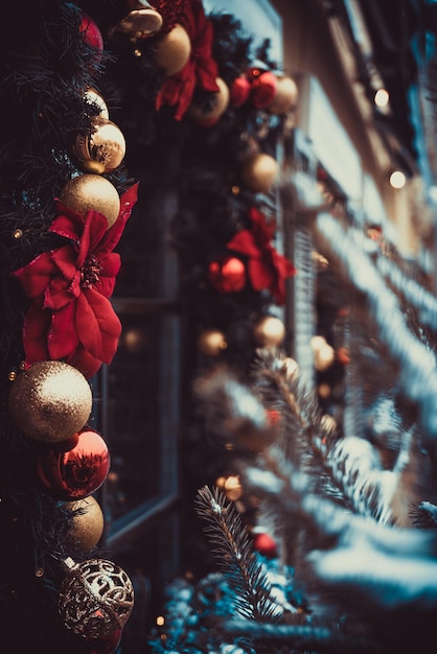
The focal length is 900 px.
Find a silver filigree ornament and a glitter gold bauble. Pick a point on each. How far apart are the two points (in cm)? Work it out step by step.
Silver filigree ornament: at (95, 598), depth ≈ 91.2 cm
Glitter gold bauble: at (50, 401), depth ≈ 87.3 cm
Offset in the image plane ≈ 20.6 cm
Depth offset = 91.2 - 87.3 = 3.9 cm
Distance = sqrt(offset in the image plane^2 + depth offset^2) = sqrt(20.6^2 + 3.9^2) = 21.0 cm
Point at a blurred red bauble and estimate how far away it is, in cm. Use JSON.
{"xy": [75, 467], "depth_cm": 91.9}
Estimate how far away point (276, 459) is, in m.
0.70
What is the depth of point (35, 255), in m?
0.92
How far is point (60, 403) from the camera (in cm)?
87.8
